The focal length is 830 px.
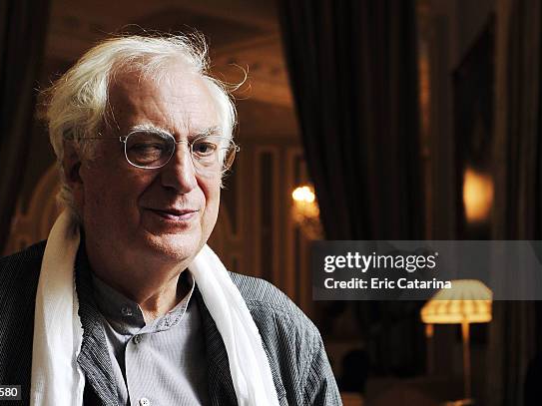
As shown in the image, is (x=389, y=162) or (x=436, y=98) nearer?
(x=389, y=162)

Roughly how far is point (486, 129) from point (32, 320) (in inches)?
130

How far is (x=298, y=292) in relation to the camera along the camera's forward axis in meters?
10.3

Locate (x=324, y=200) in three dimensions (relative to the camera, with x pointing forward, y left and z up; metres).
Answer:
(4.41, -0.28, 0.02)

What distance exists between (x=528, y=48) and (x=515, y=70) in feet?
0.46

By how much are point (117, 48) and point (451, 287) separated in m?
2.64

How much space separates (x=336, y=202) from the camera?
441 cm

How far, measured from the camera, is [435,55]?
539cm

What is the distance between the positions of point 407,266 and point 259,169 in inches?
244

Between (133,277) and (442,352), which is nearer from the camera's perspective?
(133,277)

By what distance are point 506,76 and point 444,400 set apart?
1.80 m

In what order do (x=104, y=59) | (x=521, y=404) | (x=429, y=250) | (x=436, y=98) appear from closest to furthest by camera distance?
(x=104, y=59)
(x=521, y=404)
(x=429, y=250)
(x=436, y=98)

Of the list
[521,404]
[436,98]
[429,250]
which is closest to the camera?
[521,404]

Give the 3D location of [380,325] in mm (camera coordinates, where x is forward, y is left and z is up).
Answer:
(4373, -575, -643)

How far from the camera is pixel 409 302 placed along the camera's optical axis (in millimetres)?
4356

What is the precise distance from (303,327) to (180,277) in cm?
23

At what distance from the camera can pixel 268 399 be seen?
4.28 ft

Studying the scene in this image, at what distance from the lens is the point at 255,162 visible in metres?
9.57

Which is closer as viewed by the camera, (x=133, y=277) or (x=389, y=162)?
(x=133, y=277)

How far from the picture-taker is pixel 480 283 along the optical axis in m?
3.59

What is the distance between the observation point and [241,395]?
1.28 metres

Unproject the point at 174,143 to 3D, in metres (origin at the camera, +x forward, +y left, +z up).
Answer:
(1.25, 0.15, 0.09)

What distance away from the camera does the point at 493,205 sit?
3.70 meters
